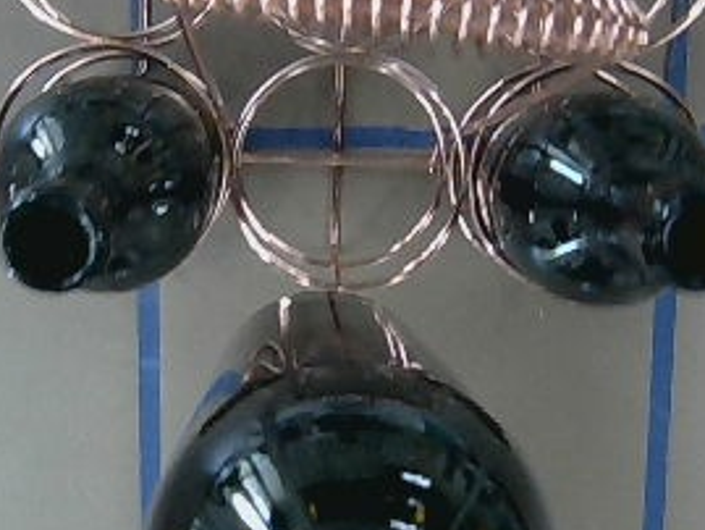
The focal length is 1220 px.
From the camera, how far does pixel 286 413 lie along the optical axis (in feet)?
0.727

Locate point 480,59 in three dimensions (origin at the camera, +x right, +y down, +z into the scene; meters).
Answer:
(0.057, -0.091, 0.548)

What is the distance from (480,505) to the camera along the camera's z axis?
213 millimetres

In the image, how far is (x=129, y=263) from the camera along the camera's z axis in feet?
1.201

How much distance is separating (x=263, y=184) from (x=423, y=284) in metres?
0.086

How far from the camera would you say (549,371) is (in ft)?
1.858

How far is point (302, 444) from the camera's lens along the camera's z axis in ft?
0.704

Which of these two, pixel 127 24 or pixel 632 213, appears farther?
pixel 127 24

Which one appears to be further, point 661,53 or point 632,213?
point 661,53

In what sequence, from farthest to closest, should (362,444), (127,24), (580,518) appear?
(580,518), (127,24), (362,444)

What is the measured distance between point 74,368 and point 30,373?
21 mm

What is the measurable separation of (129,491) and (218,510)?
0.366 meters

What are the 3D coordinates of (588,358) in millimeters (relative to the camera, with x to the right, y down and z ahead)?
(108, 43, 567)

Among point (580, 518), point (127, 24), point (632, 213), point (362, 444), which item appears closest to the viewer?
point (362, 444)

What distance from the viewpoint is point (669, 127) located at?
1.273ft

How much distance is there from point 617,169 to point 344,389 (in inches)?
6.97

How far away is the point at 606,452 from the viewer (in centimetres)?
57.3

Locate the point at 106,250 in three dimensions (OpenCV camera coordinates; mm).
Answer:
(-61, -4, 301)

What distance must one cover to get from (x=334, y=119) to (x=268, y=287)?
0.081 m

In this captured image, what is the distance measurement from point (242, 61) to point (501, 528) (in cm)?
36.3

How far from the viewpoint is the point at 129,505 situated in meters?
0.564

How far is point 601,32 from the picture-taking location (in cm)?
37.8

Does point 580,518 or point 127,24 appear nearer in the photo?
point 127,24
